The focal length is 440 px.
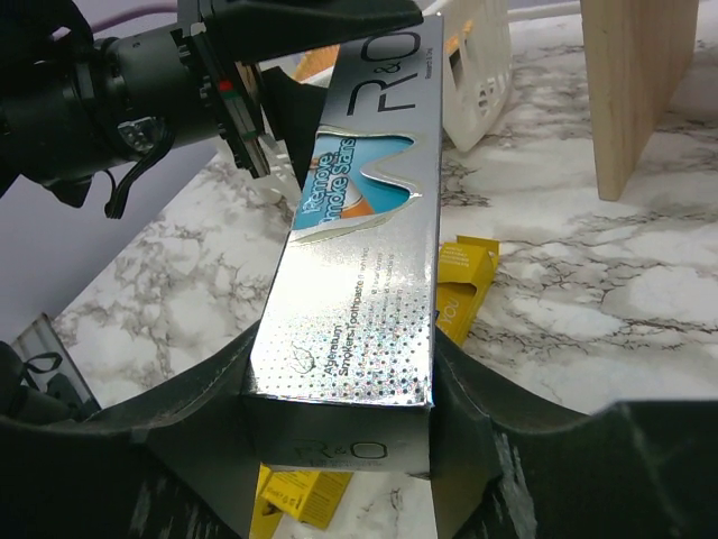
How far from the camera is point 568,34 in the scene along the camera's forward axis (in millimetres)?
526

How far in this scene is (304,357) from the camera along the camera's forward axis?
0.350 feet

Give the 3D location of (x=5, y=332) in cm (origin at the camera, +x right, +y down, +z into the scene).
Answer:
(-54.7, 9.3, 66.7)

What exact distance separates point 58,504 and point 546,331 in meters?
0.312

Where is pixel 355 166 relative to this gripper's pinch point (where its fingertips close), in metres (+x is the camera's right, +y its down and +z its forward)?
(0.004, -0.055, 0.000)

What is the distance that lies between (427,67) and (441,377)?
13.0 centimetres

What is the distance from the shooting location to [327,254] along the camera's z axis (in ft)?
0.422

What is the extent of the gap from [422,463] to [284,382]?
0.040 m

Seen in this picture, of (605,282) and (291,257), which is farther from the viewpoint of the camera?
(605,282)

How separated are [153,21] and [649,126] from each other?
0.712 meters

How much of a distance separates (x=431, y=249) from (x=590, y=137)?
0.363 meters

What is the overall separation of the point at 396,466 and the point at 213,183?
676 mm

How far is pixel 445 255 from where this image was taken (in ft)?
1.135

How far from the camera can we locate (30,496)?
0.043 metres

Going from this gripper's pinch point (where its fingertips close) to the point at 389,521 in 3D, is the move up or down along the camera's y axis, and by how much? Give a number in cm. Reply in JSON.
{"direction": "down", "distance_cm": 14.0}

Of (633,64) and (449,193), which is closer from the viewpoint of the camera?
(633,64)

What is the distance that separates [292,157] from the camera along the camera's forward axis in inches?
9.19

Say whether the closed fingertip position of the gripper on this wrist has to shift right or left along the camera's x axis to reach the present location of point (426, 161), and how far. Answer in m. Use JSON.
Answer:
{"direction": "right", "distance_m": 0.027}

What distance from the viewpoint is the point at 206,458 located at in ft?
0.260

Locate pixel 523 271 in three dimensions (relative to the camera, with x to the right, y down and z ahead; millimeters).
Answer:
(129, -1, 351)

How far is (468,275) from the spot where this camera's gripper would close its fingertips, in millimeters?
200

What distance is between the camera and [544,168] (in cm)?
40.9

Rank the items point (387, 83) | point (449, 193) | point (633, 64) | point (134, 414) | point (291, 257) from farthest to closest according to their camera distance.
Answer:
1. point (449, 193)
2. point (633, 64)
3. point (387, 83)
4. point (291, 257)
5. point (134, 414)

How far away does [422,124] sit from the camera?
0.156 metres

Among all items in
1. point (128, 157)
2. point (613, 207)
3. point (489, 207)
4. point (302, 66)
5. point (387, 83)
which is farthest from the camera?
point (302, 66)

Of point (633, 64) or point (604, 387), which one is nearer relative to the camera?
point (604, 387)

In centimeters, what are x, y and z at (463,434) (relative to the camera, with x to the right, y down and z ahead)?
(1.6, 2.6, 7.0)
